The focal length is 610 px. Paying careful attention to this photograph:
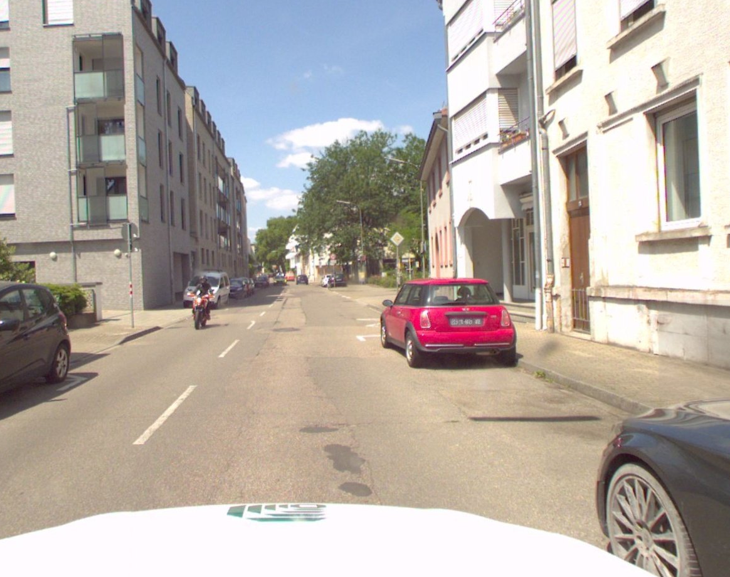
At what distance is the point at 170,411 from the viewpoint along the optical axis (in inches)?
274

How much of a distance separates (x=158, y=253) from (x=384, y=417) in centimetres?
2580

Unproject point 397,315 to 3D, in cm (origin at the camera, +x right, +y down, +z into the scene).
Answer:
(50, 47, 1102)

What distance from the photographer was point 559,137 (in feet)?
42.2

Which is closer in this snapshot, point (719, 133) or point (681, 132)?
point (719, 133)

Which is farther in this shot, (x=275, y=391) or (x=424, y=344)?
(x=424, y=344)

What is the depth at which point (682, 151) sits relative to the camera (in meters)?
10.2

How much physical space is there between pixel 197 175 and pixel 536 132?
113ft

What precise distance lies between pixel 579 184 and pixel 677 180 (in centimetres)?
267

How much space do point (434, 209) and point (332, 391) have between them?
78.6ft

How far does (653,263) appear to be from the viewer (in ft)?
32.8

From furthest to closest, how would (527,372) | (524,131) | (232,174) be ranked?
1. (232,174)
2. (524,131)
3. (527,372)

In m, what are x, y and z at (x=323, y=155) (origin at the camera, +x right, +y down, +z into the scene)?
(-5.10, -14.89, 69.05)

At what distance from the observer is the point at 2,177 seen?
25455 mm

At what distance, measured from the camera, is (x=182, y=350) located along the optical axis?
42.7 ft

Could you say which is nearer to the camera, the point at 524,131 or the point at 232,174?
the point at 524,131

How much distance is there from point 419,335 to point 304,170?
6296 centimetres

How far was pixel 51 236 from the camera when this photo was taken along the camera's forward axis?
25.7 metres

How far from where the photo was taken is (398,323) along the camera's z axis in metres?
10.9

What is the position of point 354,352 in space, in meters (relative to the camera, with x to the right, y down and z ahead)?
(-0.28, 1.22, 11.94)

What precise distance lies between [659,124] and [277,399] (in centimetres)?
716

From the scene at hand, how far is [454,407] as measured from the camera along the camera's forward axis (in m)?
7.19

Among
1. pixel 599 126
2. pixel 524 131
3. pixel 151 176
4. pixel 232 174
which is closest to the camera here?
pixel 599 126
